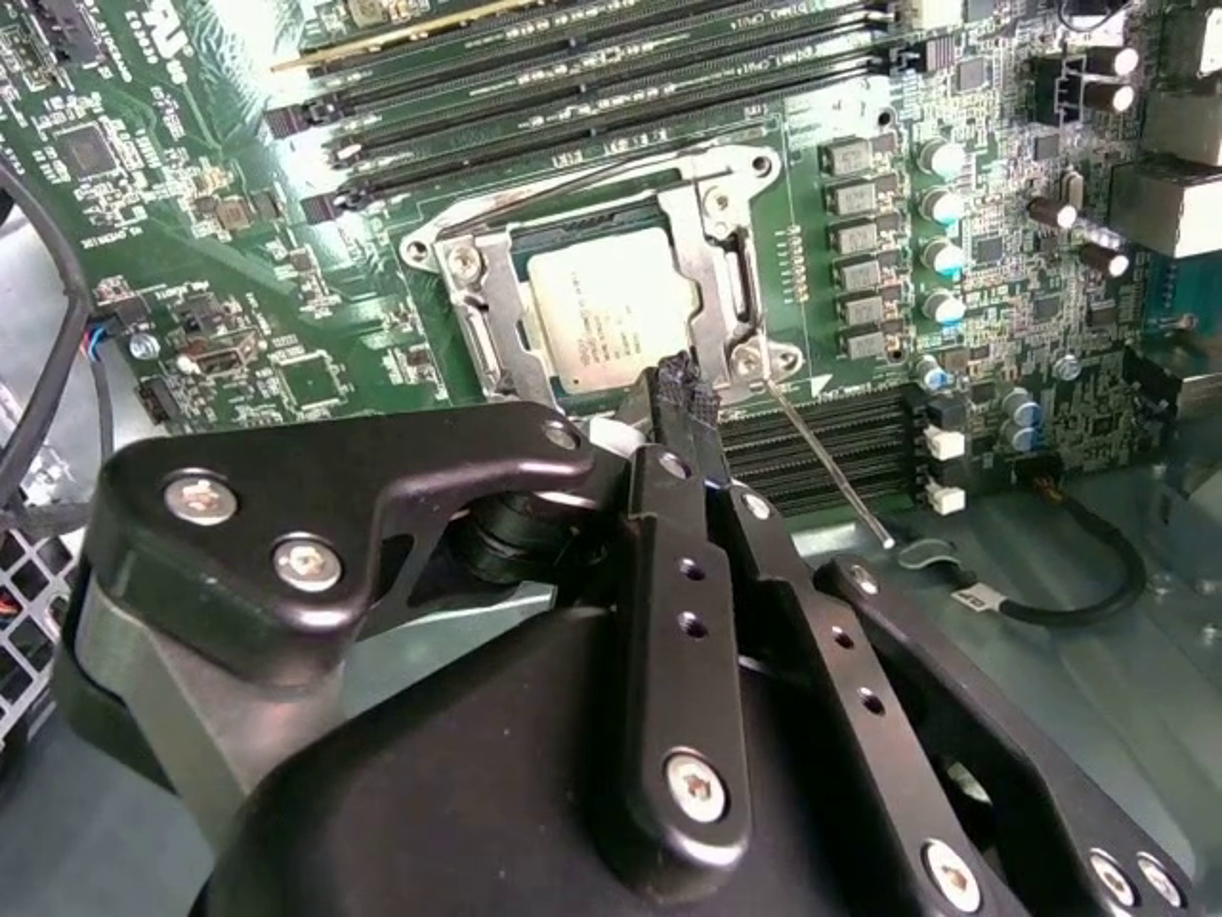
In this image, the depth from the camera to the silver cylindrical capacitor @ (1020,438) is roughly 23 centimetres.
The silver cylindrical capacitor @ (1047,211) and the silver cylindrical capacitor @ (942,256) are 3 centimetres apart.
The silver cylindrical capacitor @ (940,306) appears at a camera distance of 21 centimetres.
